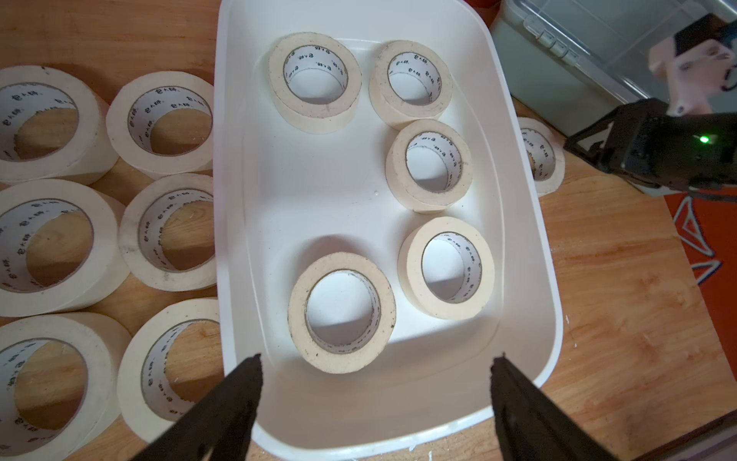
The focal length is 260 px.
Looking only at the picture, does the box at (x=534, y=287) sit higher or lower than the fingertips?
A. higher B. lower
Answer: A
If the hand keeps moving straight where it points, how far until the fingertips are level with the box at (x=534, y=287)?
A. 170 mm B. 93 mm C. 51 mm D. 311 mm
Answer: A
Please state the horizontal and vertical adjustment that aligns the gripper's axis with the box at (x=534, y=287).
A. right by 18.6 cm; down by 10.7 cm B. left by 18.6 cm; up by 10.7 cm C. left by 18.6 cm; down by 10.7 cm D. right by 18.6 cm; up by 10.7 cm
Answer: A
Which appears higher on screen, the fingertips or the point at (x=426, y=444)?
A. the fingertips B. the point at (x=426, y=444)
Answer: A
